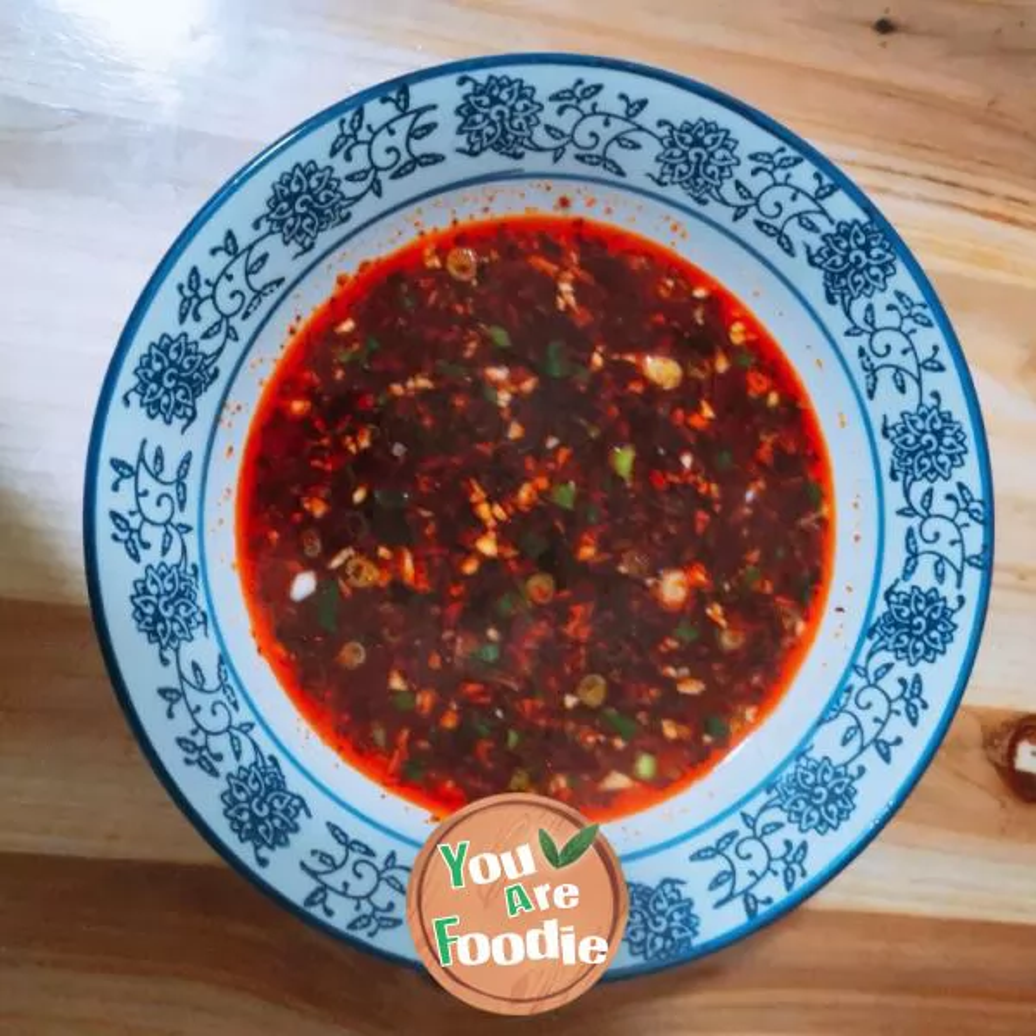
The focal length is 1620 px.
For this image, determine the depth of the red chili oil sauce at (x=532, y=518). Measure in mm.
~384 millimeters

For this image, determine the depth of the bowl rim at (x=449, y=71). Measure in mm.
~354 millimeters

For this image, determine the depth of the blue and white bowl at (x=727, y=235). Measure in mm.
~381 millimeters

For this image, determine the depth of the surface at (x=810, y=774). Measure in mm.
~378 millimeters

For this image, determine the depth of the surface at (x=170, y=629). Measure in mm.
~361 millimeters

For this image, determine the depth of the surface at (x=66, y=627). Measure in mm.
~367 millimeters

